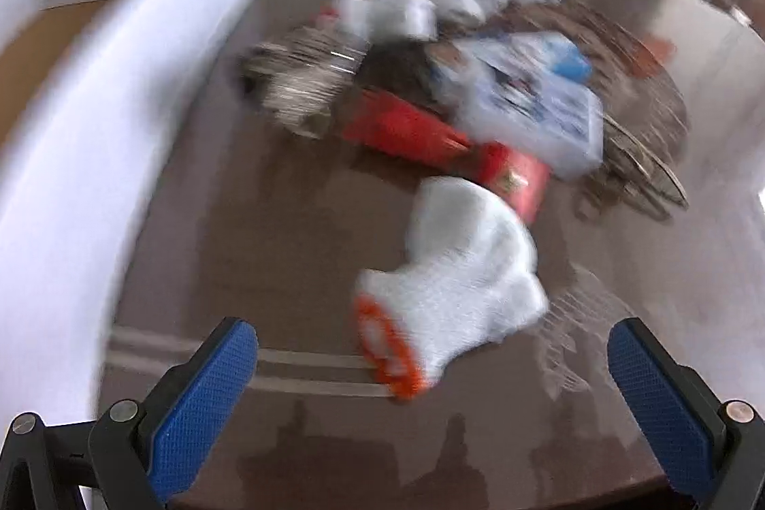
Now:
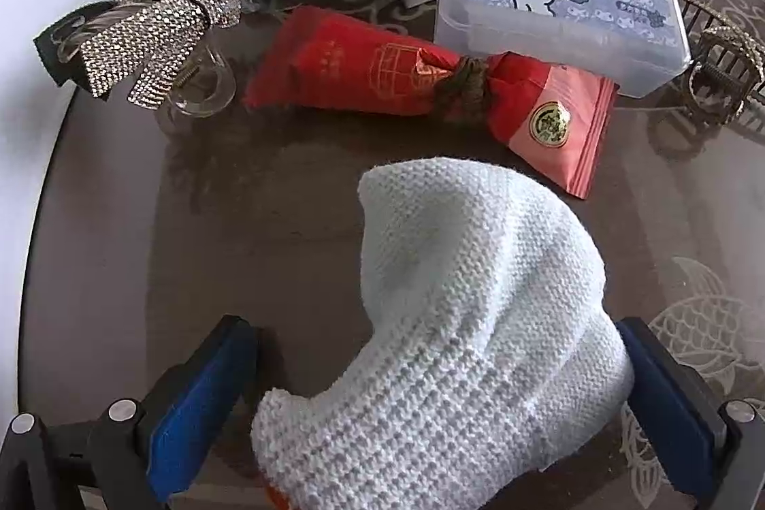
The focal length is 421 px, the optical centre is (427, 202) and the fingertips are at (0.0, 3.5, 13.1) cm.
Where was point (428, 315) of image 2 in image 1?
[457, 242]
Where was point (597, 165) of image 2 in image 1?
[538, 210]
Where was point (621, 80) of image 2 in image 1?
[555, 166]
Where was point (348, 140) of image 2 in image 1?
[393, 176]
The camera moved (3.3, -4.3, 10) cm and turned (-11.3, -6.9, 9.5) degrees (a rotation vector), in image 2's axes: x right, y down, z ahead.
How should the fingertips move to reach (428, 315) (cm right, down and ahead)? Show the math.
Match in image 1: (457, 242)
Lens distortion: small
Corrected for the turn = (457, 242) rotated by (11.3, 6.9, -9.5) degrees = (508, 149)
Disparity in y = 149 − 315 = -166 px
Pixels from centre = 149 − 202 = -53 px
Depth = (focal length × move down − pixels from centre × move ahead) / disparity = (421 × (-4.3) − (-53) × 10) / (-166) = (-1810.3 − (-530)) / (-166) = -1280.3 / (-166) = 7.7 cm
Right of the camera = (x − centre x) × depth / focal length = (428 − 427) × 7.7 / 421 = 0.0 cm
Down from the camera = (y − centre y) × depth / focal length = (315 − 202) × 7.7 / 421 = 2.1 cm
Offset = (right, down, depth) − fingertips = (0.0, 2.1, 7.7) − (0.0, 3.5, 13.1) = (0.0, -1.4, -5.4) cm
If I closed now, would that point be between the fingertips? no
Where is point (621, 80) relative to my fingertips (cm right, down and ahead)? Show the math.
Match in image 1: (555, 166)
Lens distortion: too large to triangulate
Depth by eye ≈ 13.7 cm
Right of the camera ≈ 7.0 cm
Down from the camera ≈ -4.4 cm
Offset = (right, down, depth) − fingertips = (7.0, -4.4, 13.7) − (0.0, 3.5, 13.1) = (7.0, -7.9, 0.6) cm
If I closed now, would that point be between the fingertips? no
